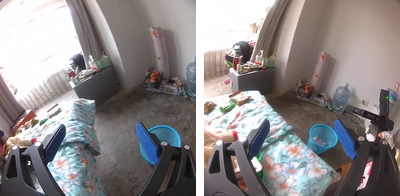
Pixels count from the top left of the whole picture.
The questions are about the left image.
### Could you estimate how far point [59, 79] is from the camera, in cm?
227.0 cm

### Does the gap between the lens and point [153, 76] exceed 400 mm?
yes

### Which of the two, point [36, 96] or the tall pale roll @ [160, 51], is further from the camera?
point [36, 96]

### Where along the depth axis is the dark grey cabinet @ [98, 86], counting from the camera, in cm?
121.5 cm

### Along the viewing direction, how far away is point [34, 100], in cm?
218.1 cm

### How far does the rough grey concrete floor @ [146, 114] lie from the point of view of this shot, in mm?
851 mm

